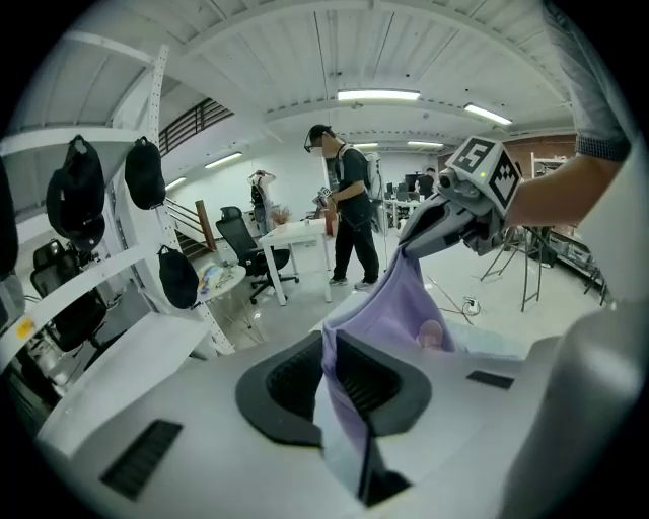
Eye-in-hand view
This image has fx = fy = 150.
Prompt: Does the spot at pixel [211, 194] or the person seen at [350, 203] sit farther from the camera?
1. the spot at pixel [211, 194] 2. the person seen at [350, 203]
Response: 1. the spot at pixel [211, 194]

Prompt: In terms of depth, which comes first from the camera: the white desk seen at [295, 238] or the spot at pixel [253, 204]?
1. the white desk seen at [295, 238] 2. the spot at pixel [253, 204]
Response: 1. the white desk seen at [295, 238]

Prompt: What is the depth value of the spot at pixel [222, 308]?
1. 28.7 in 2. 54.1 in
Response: 2. 54.1 in

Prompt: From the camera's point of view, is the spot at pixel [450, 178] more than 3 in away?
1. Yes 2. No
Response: 1. Yes

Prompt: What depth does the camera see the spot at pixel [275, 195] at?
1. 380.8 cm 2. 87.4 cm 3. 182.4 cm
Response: 1. 380.8 cm

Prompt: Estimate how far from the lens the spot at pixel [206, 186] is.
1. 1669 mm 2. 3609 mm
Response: 2. 3609 mm

